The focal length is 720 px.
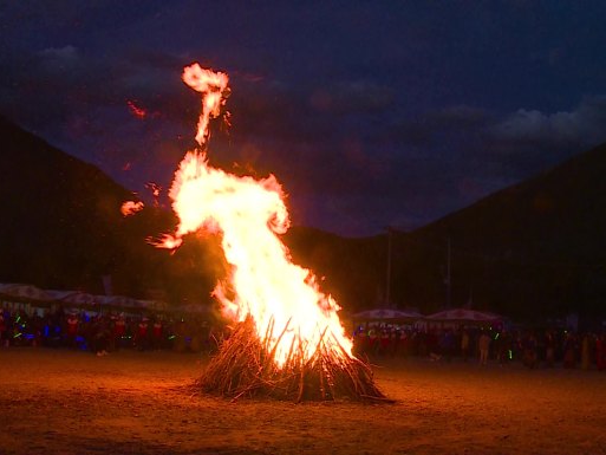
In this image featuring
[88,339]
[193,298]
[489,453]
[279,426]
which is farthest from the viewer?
[193,298]

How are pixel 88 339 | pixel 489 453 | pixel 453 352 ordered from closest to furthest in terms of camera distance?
pixel 489 453, pixel 88 339, pixel 453 352

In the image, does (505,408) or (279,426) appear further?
(505,408)

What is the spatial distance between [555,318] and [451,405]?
50421mm

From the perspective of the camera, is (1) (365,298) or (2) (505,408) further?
(1) (365,298)

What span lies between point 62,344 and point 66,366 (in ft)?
34.7

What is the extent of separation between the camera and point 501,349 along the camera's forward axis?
3302cm

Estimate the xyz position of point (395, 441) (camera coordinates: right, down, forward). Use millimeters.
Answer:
(1341, 3116, 10512)

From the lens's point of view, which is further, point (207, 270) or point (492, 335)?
point (207, 270)

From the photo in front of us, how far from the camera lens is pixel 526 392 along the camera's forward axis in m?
18.5

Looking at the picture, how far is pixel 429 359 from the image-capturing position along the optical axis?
34564mm

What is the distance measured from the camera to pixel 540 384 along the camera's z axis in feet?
70.2

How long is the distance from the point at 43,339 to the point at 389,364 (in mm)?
14649

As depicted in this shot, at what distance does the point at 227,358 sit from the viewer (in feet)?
50.9

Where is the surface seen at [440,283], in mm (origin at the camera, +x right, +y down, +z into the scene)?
(13994, 5677, 73873)

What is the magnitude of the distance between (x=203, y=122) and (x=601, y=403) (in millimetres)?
11158

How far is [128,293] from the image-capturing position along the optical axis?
60.7 m

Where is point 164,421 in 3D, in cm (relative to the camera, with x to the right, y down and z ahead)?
(-223, 312, 1153)

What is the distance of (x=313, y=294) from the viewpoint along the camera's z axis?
16.7 metres

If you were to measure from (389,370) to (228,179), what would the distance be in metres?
11.9

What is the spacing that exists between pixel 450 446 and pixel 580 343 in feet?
79.1

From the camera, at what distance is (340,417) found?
12.8 m

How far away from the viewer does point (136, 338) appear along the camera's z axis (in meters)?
31.0
